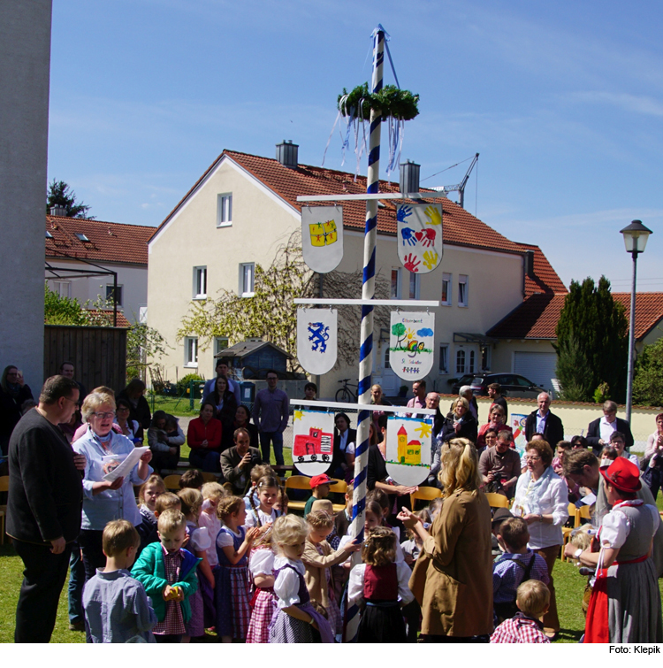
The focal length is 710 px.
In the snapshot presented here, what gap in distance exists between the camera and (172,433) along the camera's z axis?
1002 centimetres

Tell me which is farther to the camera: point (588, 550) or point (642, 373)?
point (642, 373)

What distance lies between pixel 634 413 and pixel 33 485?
1673cm

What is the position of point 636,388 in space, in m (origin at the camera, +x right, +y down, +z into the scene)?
(9.99, 1.80, 23.33)

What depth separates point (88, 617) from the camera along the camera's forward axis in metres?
4.06

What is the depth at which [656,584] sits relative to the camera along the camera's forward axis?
4379mm

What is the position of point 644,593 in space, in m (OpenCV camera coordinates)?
(1.89, 1.56, 4.29)

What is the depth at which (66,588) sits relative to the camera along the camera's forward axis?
21.6ft

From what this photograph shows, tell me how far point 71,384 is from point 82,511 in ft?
3.91

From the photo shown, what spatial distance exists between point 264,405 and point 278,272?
16.2m

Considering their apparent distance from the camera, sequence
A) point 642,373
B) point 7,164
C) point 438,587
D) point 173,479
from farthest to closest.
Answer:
point 642,373, point 7,164, point 173,479, point 438,587

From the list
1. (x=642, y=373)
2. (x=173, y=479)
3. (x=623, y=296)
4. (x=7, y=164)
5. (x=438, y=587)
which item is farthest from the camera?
(x=623, y=296)

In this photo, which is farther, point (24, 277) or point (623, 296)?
point (623, 296)

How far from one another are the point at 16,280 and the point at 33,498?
7131mm

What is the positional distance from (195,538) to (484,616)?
2129 millimetres

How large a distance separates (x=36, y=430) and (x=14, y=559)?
141 inches

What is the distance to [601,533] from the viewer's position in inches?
169

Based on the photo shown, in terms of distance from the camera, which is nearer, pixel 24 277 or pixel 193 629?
pixel 193 629

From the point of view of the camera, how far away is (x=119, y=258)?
137 ft

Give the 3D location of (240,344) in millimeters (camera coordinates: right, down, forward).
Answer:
(-3125, 362, 24297)

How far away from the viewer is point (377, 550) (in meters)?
4.37

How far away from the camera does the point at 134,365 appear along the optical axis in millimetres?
26859

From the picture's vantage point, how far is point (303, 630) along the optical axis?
425 cm
